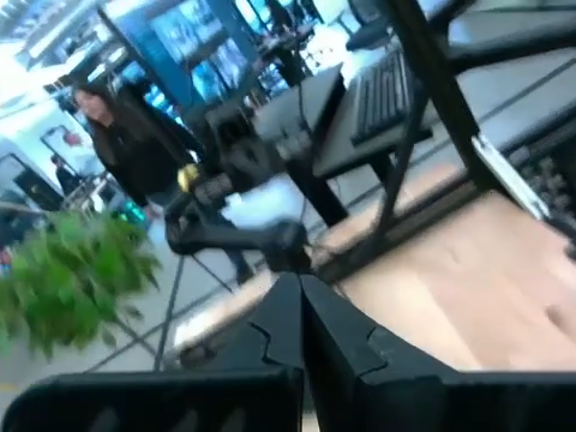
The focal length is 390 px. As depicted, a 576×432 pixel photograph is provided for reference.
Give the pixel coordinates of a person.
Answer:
(123, 138)

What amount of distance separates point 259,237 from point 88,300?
32.7 centimetres

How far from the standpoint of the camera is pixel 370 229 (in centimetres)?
80.8

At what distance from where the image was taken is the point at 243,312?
828mm

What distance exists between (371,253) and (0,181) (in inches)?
219.44

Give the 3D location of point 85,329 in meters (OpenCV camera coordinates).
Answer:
(-0.254, 0.142, 0.468)

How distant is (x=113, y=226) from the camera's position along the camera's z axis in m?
0.504

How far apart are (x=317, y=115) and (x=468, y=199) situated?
24.49 inches

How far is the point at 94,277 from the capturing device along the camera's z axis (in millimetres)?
458

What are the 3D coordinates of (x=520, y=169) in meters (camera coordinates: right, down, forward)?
(0.401, -0.080, 0.695)

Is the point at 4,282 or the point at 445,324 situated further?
the point at 445,324

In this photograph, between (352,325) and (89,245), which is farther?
(89,245)

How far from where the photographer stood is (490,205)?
675 mm

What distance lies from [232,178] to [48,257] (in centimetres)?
24.6

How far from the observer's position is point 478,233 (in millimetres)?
644

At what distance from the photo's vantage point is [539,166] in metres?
0.689

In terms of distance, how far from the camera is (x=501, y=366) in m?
0.464

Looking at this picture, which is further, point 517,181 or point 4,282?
point 517,181
